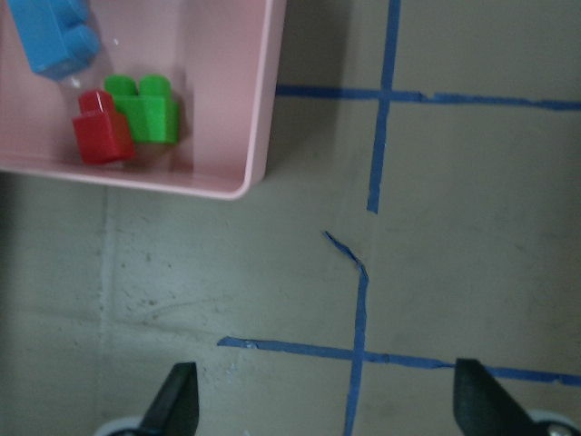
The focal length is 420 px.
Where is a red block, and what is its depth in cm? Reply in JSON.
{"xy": [103, 137], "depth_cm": 33.5}
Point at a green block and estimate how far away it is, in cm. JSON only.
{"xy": [150, 110], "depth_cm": 35.6}
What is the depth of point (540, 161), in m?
0.358
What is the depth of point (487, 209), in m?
0.366
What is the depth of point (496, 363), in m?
0.378
